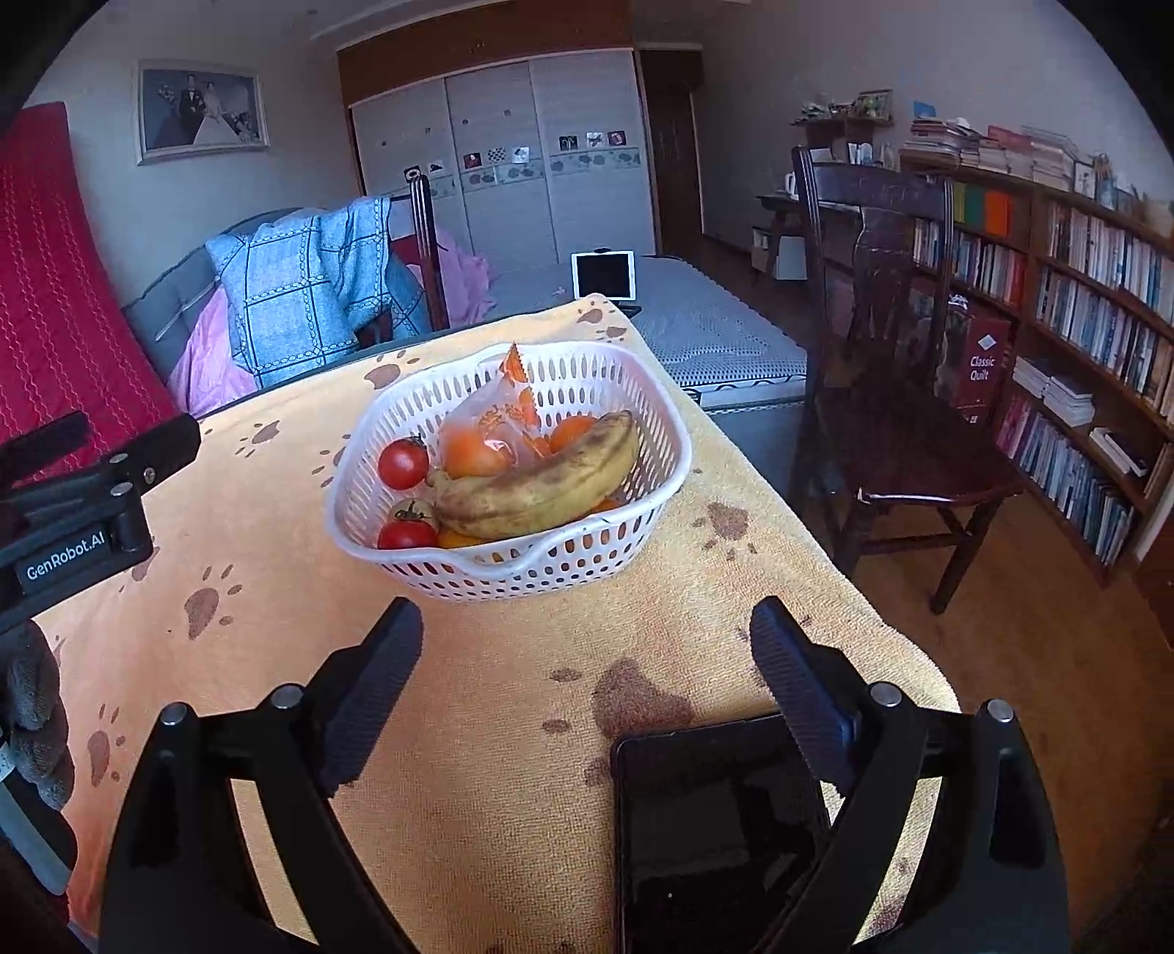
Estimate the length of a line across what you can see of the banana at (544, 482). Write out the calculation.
Actual size ≈ 9.9 cm
Opposite edges: (439, 517), (637, 452)
Size in the image = sqrt((637 - 439)^2 + (517 - 452)^2) = 208 px
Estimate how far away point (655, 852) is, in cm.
11.6
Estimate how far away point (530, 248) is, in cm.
335.5
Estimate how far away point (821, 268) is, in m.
0.764
